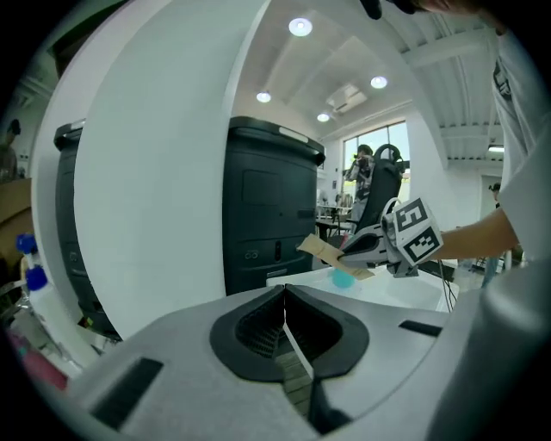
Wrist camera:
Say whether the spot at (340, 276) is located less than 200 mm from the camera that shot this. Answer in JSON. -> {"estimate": false}
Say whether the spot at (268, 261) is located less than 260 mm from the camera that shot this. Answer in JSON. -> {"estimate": false}
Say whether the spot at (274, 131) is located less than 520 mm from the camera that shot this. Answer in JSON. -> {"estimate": true}
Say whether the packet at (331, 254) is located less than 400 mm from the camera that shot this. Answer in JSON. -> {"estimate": true}
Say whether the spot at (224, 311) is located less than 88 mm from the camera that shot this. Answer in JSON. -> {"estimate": true}
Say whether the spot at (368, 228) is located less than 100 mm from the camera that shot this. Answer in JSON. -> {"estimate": false}
